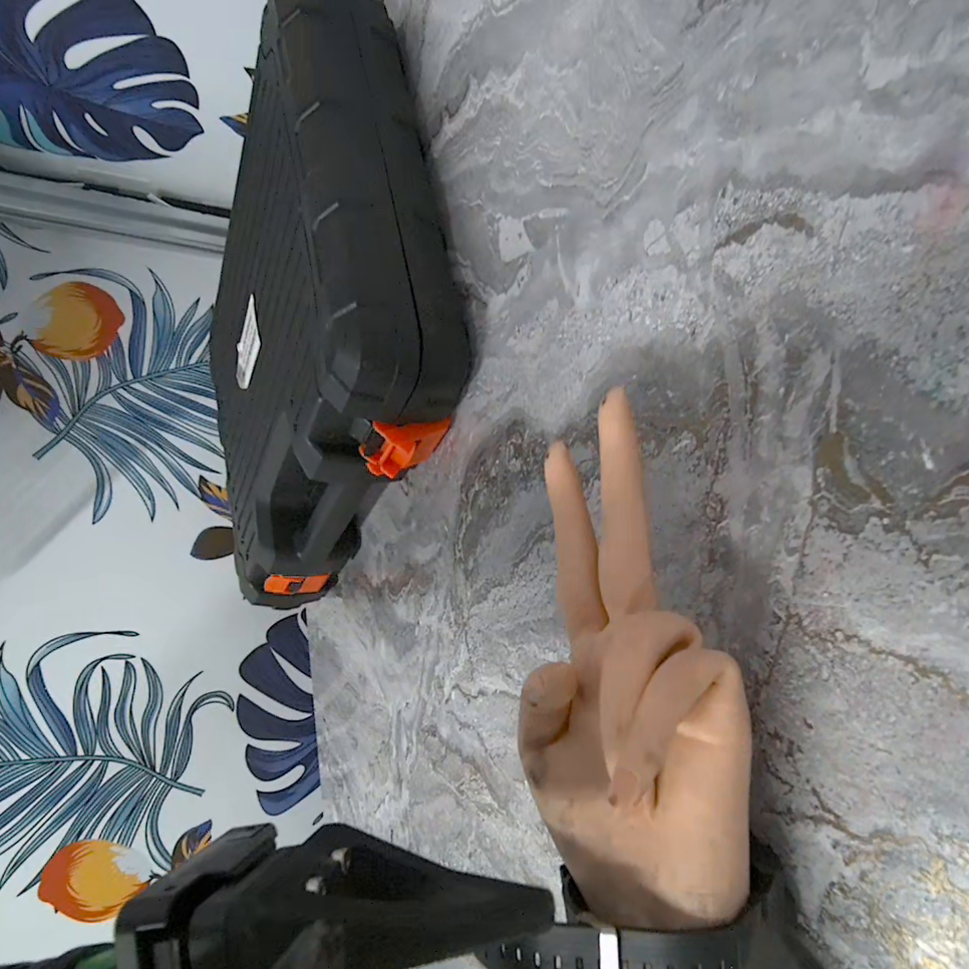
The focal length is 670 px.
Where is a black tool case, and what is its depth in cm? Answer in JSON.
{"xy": [342, 349], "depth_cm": 34.5}
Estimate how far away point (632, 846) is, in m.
0.208
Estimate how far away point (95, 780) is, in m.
0.657
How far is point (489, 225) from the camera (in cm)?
36.2
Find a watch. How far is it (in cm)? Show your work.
Pixel: (576, 963)
Edges: (479, 961), (756, 922)
Size in the image = √((756 − 479)² + (961 − 922)²) = 280 px
True size ≈ 8.7 cm
Distance = focal length × true size / size in the image = 670 × 8.7 / 280 = 20.8 cm
